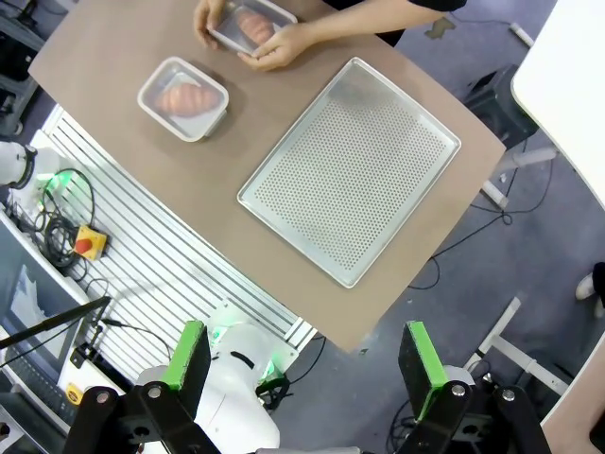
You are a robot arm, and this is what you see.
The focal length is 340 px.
Need to know how much deeper the point at column 537, row 227 is than the point at column 350, row 344. [cm] Return JSON.
Answer:
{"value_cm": 86}
Give an estimate of the distance between the perforated tray @ column 350, row 169 and the point at column 544, row 120. [cm] Return JSON.
Answer:
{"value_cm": 53}
How far does the camera sit from the point at column 544, row 120? [cm] Return JSON.
Answer:
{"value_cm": 68}
